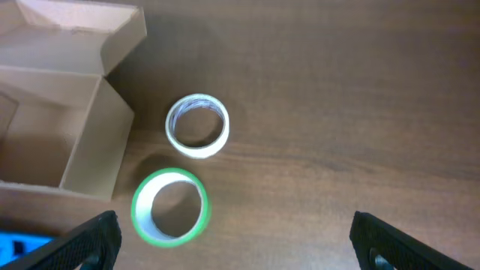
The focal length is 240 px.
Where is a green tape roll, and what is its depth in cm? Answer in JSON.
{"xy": [166, 176], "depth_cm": 30.8}
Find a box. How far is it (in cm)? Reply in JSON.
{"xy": [67, 40], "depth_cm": 35.2}
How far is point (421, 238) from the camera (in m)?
0.317
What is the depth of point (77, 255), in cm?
7.0
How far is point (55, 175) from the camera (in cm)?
34.4
